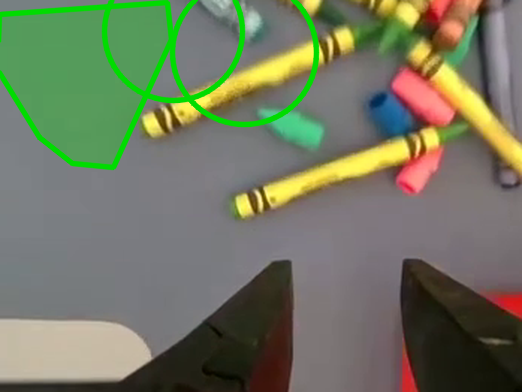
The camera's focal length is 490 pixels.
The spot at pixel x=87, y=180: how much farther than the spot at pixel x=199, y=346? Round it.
Looks like 12 centimetres.
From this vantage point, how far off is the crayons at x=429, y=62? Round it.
Roughly 17 centimetres from the viewpoint.
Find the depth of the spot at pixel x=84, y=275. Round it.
19 centimetres or so.
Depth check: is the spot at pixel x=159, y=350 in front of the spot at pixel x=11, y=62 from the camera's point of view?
no
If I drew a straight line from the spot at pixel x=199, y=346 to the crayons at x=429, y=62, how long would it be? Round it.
14 centimetres
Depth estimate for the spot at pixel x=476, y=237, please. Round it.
It's 20 centimetres away.
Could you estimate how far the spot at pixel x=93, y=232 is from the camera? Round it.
Looks like 19 centimetres.
